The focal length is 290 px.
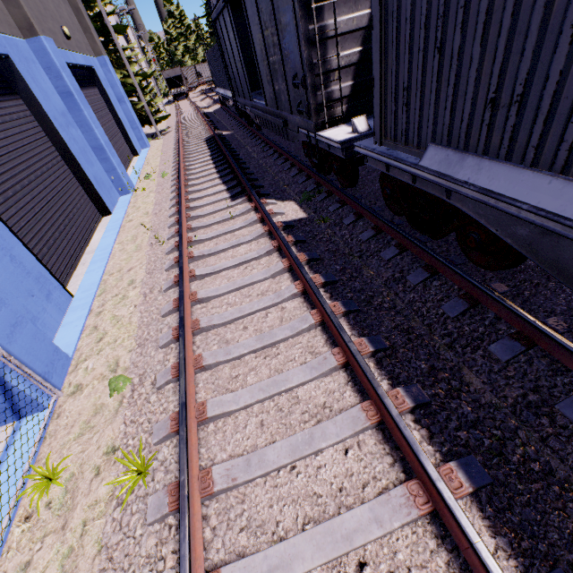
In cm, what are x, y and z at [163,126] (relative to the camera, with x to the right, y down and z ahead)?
(-1167, -1515, 2716)

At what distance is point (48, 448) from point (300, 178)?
8.28 m

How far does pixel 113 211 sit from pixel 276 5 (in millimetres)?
8216

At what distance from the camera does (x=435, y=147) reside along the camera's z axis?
3.75m

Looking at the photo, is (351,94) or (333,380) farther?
(351,94)

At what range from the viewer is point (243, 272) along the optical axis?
222 inches

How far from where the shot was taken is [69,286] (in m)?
6.83

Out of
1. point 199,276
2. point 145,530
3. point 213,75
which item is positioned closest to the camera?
point 145,530

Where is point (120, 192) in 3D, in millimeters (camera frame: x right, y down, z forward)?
(-6798, -3866, 11727)

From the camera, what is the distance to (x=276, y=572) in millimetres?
2256

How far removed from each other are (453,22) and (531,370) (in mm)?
3780

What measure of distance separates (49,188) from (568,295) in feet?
36.3

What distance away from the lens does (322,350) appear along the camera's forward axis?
3828 millimetres

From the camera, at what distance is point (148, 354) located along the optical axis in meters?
4.52

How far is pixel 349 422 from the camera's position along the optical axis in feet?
9.73

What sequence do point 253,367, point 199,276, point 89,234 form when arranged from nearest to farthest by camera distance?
1. point 253,367
2. point 199,276
3. point 89,234

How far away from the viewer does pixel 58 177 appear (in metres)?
8.31

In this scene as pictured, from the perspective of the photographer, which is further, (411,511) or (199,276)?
(199,276)

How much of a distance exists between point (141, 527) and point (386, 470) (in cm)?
240

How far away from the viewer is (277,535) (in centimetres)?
249

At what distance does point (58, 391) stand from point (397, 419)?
187 inches

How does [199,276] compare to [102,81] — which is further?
[102,81]

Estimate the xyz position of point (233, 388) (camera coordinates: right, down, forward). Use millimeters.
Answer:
(-687, 1310, 3693)
